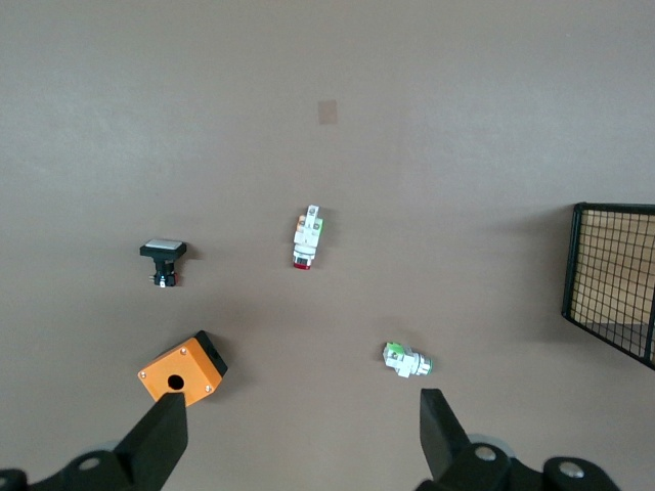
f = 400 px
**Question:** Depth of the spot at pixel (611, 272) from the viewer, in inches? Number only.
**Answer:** 17.8

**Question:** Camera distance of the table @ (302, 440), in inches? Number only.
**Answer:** 23.1

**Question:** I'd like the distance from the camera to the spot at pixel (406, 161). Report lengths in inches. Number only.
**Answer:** 20.4

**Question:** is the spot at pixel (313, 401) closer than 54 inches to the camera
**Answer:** yes

